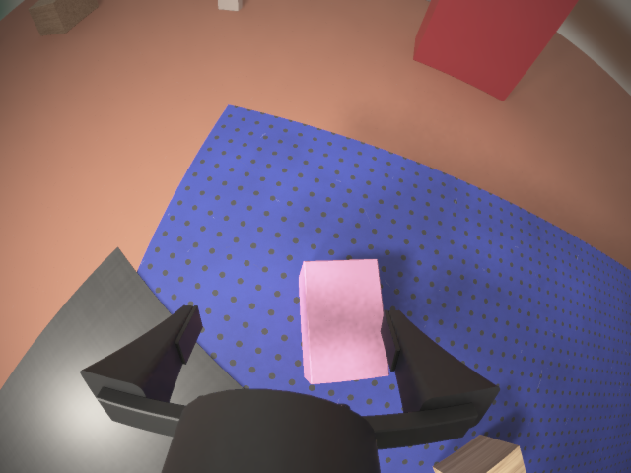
How much distance separates the camera from the box at (x=341, y=320) in inches? Reply in plain English. Close to 7 inches.
camera to the point at (x=322, y=104) distance pls
(in inches) Reply in plain English. 44 inches.
Give the depth of the point at (x=177, y=210) relative to the camera. (in inches) Reply in plain English. 10 inches.
depth from camera for the point at (x=20, y=135)
(in inches) Reply in plain English. About 36 inches.
